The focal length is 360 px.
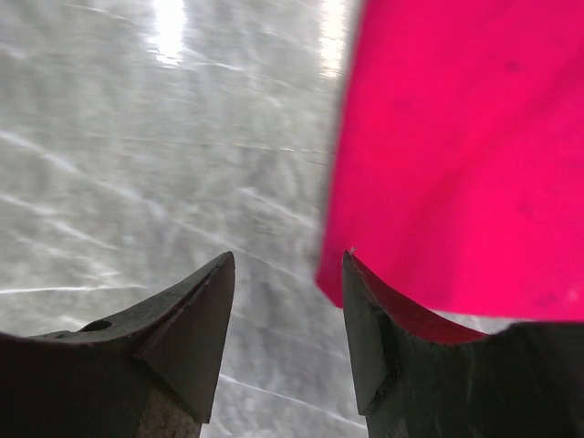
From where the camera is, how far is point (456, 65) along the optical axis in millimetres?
156

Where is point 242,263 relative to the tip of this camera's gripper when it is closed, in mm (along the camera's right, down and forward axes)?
(-24, 5, 37)

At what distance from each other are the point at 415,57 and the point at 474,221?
8.4cm

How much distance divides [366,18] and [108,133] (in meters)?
0.13

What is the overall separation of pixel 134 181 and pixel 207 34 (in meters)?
0.07

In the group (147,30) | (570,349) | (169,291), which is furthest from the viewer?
(147,30)

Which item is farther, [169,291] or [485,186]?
[485,186]

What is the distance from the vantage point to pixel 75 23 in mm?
149

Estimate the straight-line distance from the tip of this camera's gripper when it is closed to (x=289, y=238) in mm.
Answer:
35

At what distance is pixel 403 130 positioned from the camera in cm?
16.3

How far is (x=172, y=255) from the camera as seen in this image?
182mm

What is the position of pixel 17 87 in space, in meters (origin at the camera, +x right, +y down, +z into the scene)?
(-0.123, -0.057, 0.155)

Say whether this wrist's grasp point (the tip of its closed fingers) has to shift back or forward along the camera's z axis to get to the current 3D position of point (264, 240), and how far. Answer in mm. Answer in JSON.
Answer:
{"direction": "forward", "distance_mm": 33}

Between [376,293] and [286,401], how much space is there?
5.86 inches

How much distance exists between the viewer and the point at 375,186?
170 mm

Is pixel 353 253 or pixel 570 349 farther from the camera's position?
pixel 353 253

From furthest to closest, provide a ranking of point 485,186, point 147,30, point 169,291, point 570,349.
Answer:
point 485,186 > point 147,30 > point 169,291 > point 570,349

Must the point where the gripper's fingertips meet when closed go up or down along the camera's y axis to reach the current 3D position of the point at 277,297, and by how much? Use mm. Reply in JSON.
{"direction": "down", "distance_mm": 24}

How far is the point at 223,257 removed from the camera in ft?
0.46

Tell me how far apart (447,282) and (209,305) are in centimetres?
13.3

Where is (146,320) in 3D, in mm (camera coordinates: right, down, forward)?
(-34, 23, 80)

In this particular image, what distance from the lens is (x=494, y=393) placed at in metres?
0.04

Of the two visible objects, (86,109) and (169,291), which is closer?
(169,291)

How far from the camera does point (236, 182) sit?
0.568ft

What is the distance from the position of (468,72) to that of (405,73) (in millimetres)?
29

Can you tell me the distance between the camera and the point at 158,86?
158mm

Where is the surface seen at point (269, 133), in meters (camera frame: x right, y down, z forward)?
(-0.014, -0.039, 0.167)
